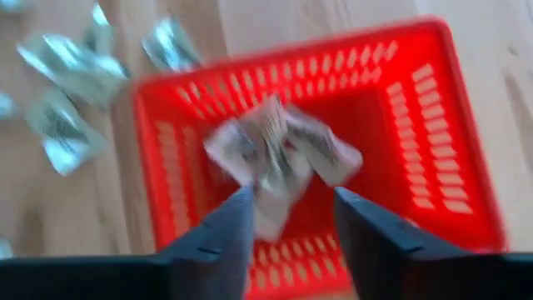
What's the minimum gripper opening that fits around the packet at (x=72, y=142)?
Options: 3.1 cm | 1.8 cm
3.1 cm

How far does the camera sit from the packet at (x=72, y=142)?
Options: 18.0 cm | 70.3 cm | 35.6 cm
18.0 cm

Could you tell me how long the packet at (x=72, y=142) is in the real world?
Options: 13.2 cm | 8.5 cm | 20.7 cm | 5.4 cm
5.4 cm

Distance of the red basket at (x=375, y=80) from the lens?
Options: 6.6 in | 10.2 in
6.6 in

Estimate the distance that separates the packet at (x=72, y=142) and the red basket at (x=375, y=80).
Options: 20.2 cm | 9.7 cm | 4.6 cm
20.2 cm

